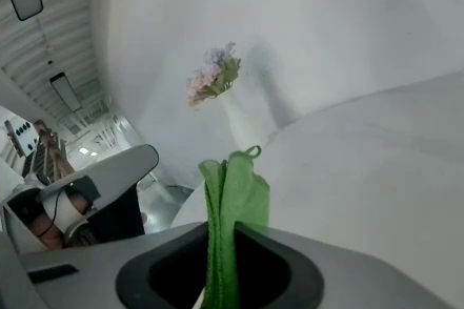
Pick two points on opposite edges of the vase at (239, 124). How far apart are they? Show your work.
Physical span ≈ 17.7 cm
Endpoints: (219, 94), (253, 145)
Apparent span = √((253 - 219)² + (145 - 94)²) = 61 px
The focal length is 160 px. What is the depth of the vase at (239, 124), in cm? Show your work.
Distance = focal length · physical span / apparent span = 160 · 17.7 / 61 = 46.4 cm
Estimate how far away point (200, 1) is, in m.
0.48
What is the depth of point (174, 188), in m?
2.94
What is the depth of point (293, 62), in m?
0.45
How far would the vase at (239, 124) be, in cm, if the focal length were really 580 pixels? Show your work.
Distance = focal length · physical span / apparent span = 580 · 17.7 / 61 = 168.3 cm
